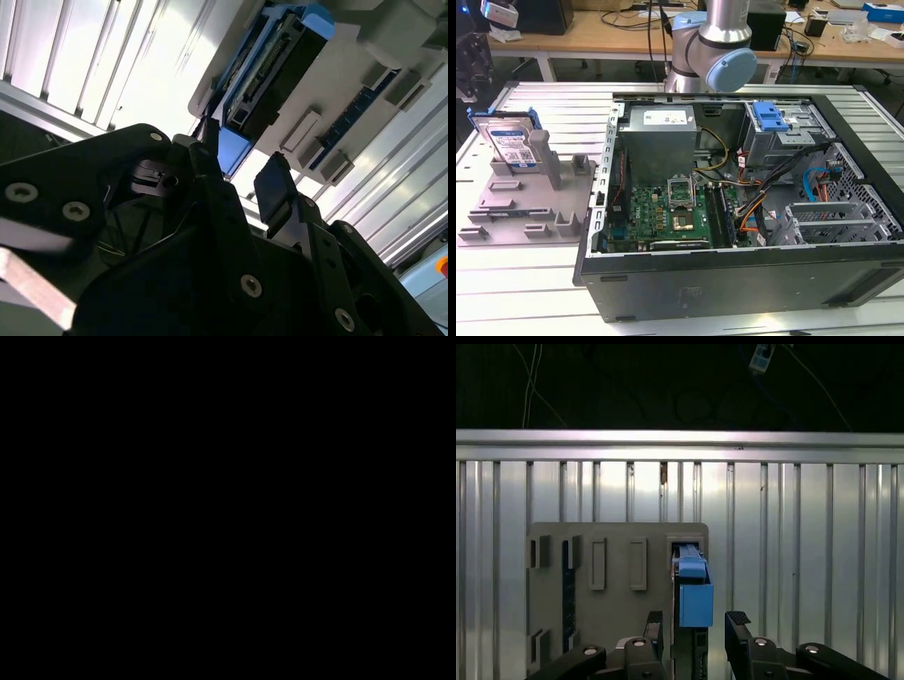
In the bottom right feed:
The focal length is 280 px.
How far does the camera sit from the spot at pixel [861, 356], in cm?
I'd estimate 114.0 cm.
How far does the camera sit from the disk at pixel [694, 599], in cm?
I'd estimate 17.0 cm.
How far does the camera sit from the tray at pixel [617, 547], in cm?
I'd estimate 32.0 cm.
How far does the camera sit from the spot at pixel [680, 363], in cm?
I'd estimate 112.0 cm.
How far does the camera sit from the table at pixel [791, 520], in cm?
I'd estimate 33.3 cm.
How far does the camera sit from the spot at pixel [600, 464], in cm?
I'd estimate 33.0 cm.
